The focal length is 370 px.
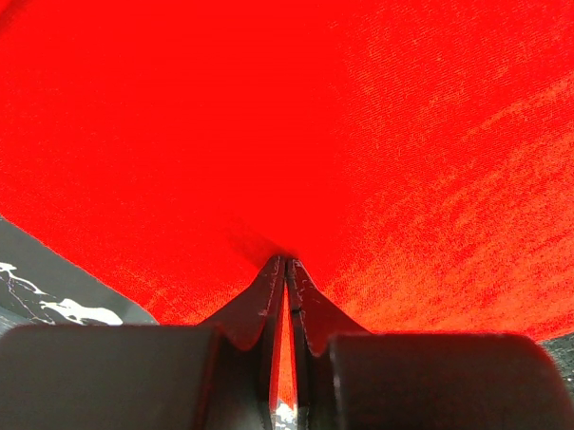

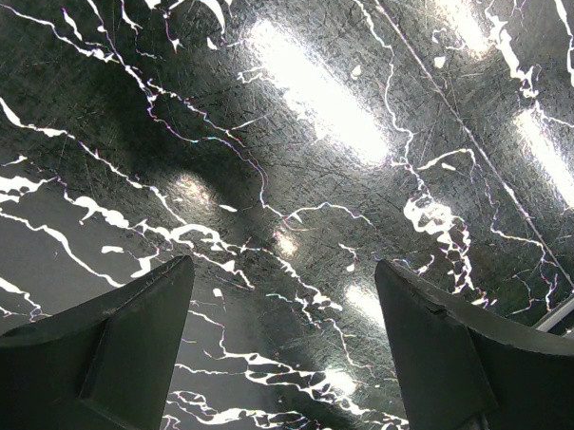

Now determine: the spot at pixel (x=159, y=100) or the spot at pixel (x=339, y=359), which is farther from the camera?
The spot at pixel (x=339, y=359).
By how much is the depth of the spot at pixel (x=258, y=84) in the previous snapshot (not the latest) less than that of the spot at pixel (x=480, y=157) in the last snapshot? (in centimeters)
13.0 cm.
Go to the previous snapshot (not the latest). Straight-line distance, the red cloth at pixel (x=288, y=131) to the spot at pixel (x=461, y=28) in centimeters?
5.4 cm.
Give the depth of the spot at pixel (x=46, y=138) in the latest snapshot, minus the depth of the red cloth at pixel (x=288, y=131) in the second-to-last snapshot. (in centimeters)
6.1 cm.
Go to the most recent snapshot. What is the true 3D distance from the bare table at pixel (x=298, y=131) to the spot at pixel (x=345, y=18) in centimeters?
6.0 cm.
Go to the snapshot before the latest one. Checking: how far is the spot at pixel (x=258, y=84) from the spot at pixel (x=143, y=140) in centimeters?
4.3 cm.
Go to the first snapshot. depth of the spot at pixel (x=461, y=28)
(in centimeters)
9.6 cm.
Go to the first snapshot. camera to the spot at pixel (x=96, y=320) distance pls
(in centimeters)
19.0 cm.
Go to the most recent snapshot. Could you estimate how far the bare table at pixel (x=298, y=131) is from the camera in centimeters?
20.4 cm.
